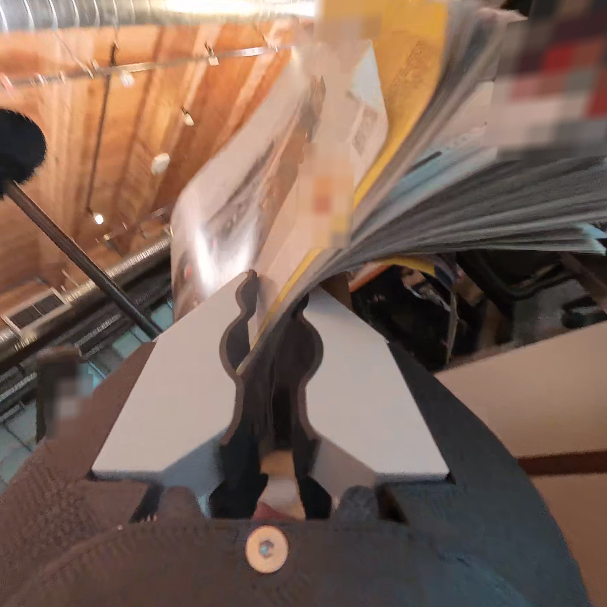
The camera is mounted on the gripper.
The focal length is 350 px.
Query: Where along the depth axis is the metal duct located at [80, 2], counting from the camera? (in centimetres)
Result: 165.9 cm
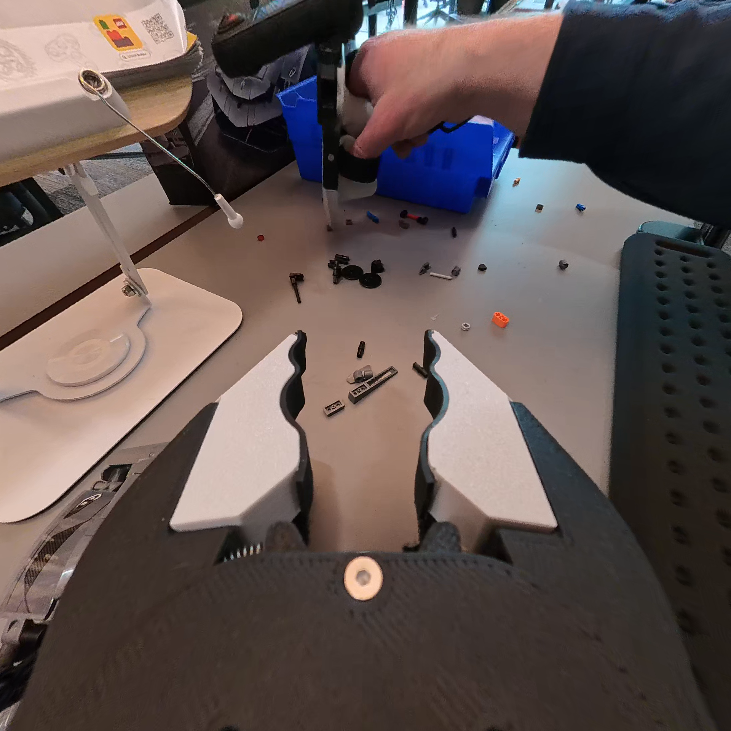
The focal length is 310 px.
Query: Where along the depth axis is the long dark grey plate located at [374, 383], counting from the camera? (in centimetres)
Result: 25.2 cm
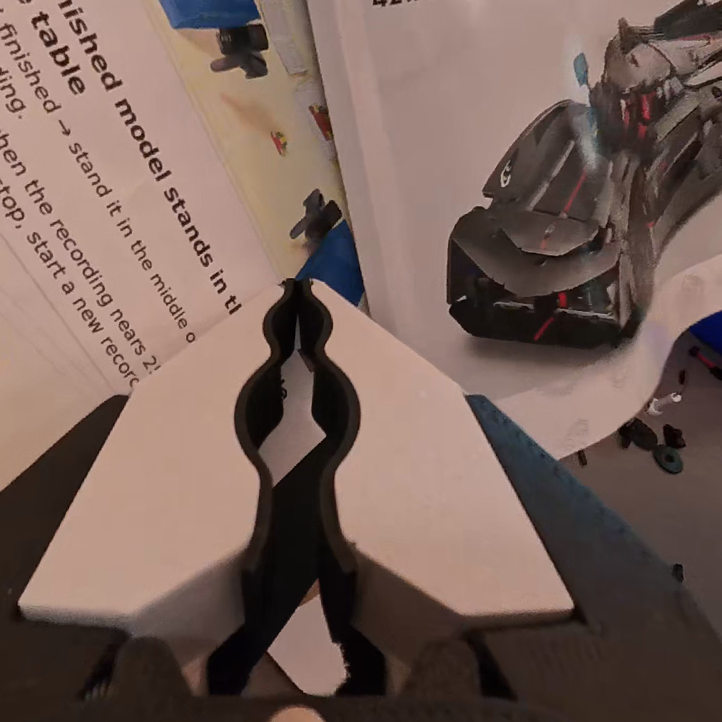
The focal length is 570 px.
Query: Where along the depth axis is the surface at [371, 633], counting from the camera? (in centimetres)
Result: 7.6 cm
